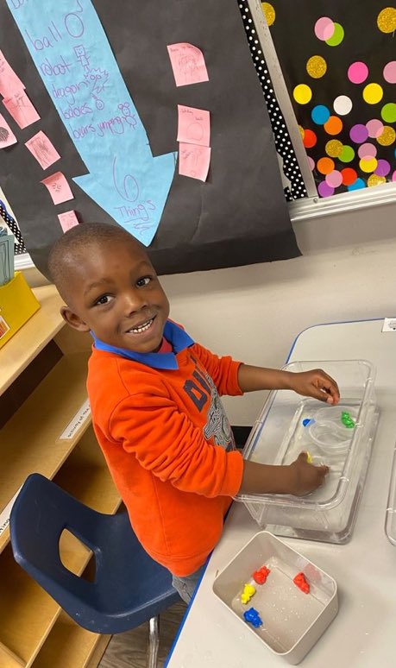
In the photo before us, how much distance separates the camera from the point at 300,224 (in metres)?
1.34

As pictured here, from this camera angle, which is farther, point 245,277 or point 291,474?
point 245,277

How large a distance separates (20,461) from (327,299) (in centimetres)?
107

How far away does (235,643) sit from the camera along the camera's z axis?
75 centimetres

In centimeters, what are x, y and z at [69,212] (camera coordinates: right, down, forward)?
(-38, -36, 147)

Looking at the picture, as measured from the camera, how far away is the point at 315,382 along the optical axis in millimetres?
1049

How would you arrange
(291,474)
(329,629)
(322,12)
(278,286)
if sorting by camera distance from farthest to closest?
(278,286) → (322,12) → (291,474) → (329,629)

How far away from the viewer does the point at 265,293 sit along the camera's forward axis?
1.55m

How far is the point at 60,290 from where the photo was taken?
906mm

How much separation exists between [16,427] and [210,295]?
31.6 inches

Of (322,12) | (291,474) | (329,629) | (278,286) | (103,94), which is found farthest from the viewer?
(278,286)

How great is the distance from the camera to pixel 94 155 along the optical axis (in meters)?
1.34

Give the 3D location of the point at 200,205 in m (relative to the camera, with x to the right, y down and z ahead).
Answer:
(0.01, -0.34, 1.31)

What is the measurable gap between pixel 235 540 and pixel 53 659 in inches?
39.0

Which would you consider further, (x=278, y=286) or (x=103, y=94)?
(x=278, y=286)

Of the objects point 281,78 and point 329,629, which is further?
point 281,78

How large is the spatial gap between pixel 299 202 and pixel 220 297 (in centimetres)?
45

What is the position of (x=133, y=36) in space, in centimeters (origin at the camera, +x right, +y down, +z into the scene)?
(-15, -69, 115)

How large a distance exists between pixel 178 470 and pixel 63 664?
1.10 m

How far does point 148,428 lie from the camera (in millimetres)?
798

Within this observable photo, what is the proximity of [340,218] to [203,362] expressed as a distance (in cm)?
55

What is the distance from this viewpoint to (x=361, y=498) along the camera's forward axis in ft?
2.88

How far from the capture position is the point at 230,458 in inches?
33.9
